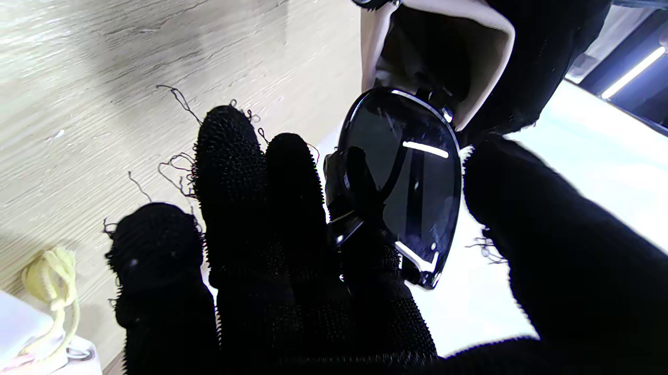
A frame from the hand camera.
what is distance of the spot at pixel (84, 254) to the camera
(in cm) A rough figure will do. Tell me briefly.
The camera sees the spot at pixel (84, 254) at a depth of 23 centimeters.
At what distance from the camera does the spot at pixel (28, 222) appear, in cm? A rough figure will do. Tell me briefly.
The spot at pixel (28, 222) is at a depth of 18 centimeters.
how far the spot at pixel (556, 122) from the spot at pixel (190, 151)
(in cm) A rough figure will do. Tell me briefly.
Between the spot at pixel (556, 122) and the spot at pixel (190, 151), the distance is 99 centimeters.
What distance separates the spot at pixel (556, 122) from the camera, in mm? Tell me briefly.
In camera coordinates, the spot at pixel (556, 122) has a depth of 835 millimeters.
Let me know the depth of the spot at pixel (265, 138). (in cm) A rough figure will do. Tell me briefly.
Measured from the camera, the spot at pixel (265, 138) is 39 centimeters away.
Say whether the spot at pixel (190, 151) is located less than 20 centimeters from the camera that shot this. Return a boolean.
False
